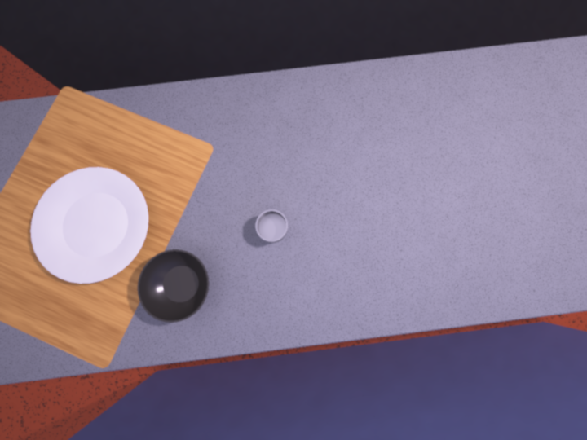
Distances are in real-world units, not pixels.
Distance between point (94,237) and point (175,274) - 16.9 centimetres
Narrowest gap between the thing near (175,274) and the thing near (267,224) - 10.6 centimetres
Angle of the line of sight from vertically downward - 9°
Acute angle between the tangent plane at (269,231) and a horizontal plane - 0°
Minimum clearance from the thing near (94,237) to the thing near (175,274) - 3.5 centimetres
